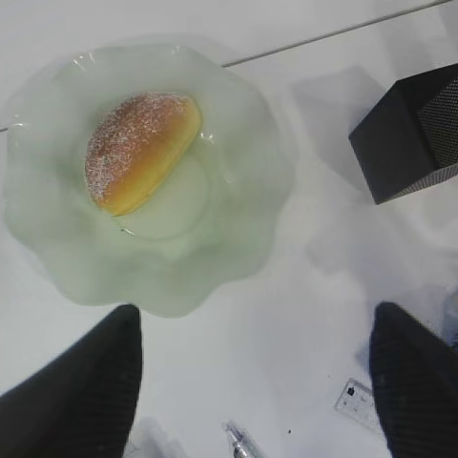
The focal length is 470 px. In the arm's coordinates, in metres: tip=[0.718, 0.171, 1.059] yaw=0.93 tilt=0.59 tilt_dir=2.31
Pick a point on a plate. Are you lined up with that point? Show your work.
Plate: pixel (202, 234)
Going straight down, the gripper lands at: (209, 321)
Offset right in the image ≈ -0.007 m
Offset up in the image ≈ 0.075 m
Image right, in the arm's axes = (cos(yaw), sin(yaw)) = (cos(0.93), sin(0.93)) = (0.598, 0.802)
Image up, in the arm's axes = (-sin(yaw), cos(yaw)) = (-0.802, 0.598)
Move = offset right × image right + offset up × image up = -0.007 × (0.598, 0.802) + 0.075 × (-0.802, 0.598) = (-0.064, 0.039) m
New position = tip + move = (0.718, 0.171) + (-0.064, 0.039) = (0.654, 0.210) m
Length of the move = √((-0.064)² + 0.039²) = 0.075 m
Lined up (within 0.02 m)? 0.075 ≥ 0.02, so no
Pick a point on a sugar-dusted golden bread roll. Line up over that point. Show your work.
Sugar-dusted golden bread roll: pixel (143, 137)
Going straight down, the gripper lands at: (209, 321)
Offset right in the image ≈ -0.055 m
Offset up in the image ≈ 0.135 m
Image right, in the arm's axes = (cos(yaw), sin(yaw)) = (cos(0.93), sin(0.93)) = (0.598, 0.802)
Image up, in the arm's axes = (-sin(yaw), cos(yaw)) = (-0.802, 0.598)
Move = offset right × image right + offset up × image up = -0.055 × (0.598, 0.802) + 0.135 × (-0.802, 0.598) = (-0.141, 0.037) m
New position = tip + move = (0.718, 0.171) + (-0.141, 0.037) = (0.577, 0.208) m
Length of the move = √((-0.141)² + 0.037²) = 0.146 m
Lined up to begin with (within 0.02 m)? 0.146 ≥ 0.02, so no
